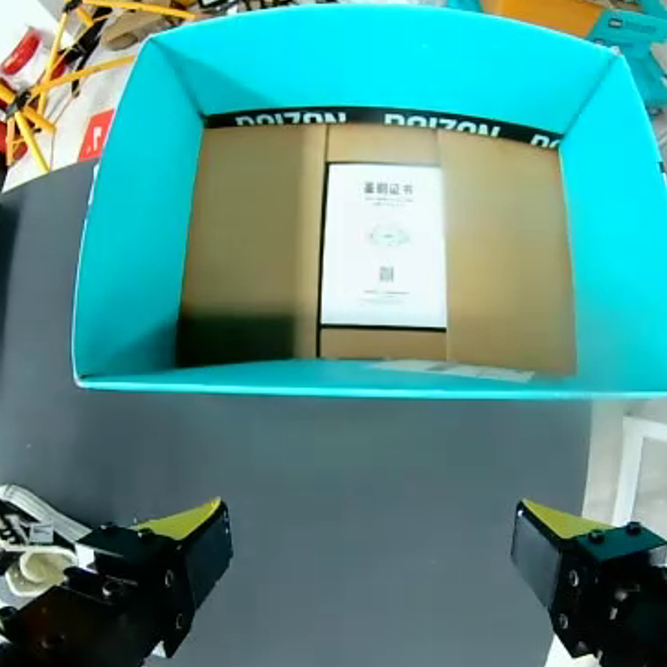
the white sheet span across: 11.3 centimetres.
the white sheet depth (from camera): 34.8 centimetres.
